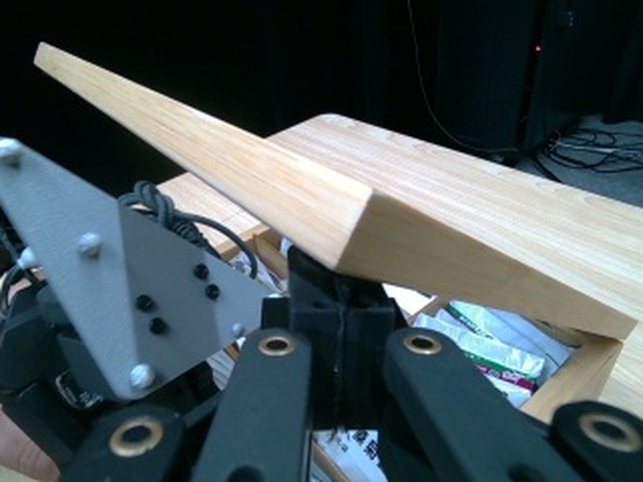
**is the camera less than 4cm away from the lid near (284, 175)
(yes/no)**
no

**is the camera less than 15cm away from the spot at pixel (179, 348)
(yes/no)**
yes

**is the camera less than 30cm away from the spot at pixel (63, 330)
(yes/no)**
yes

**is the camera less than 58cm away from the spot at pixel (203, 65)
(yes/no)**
no

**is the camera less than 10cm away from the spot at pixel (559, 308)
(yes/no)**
no

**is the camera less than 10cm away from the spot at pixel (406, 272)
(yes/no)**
yes

